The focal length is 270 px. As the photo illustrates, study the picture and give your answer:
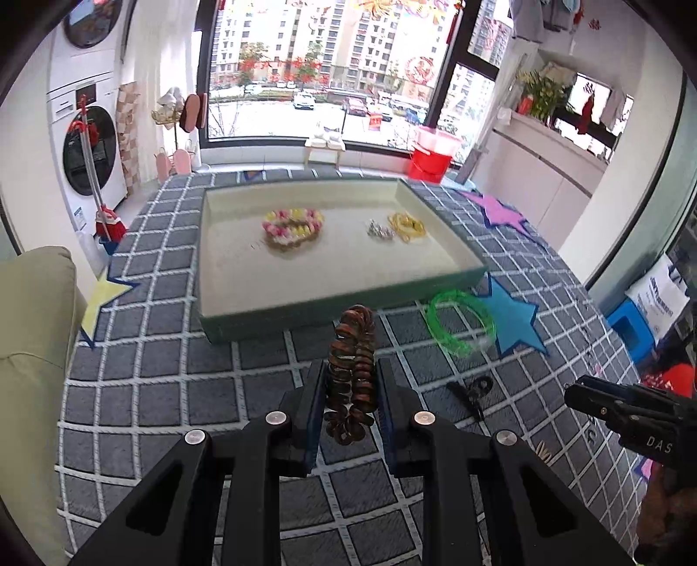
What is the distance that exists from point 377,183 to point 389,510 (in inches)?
15.62

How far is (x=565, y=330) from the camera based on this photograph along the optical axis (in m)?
0.285

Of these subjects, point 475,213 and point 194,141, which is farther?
point 194,141

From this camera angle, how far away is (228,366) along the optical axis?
0.181 metres

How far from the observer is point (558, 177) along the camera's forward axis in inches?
47.16

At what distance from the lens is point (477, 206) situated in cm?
48.3

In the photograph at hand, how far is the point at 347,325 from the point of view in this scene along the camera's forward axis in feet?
0.417

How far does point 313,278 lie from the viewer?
25.4cm

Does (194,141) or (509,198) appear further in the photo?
(509,198)

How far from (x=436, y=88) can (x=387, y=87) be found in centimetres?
40.0

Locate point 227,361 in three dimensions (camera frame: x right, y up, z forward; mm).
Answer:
(-94, -48, 183)

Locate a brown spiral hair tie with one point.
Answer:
(353, 362)

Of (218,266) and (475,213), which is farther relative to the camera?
(475,213)

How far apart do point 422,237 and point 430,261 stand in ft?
0.157

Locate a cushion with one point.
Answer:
(31,348)

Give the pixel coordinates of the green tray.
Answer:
(349, 301)

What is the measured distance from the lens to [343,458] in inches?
6.05

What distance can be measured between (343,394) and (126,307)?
8.93 inches

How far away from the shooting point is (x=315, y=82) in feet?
4.774

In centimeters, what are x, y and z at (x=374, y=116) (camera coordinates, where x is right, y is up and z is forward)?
(18.1, 140.6, 172.8)
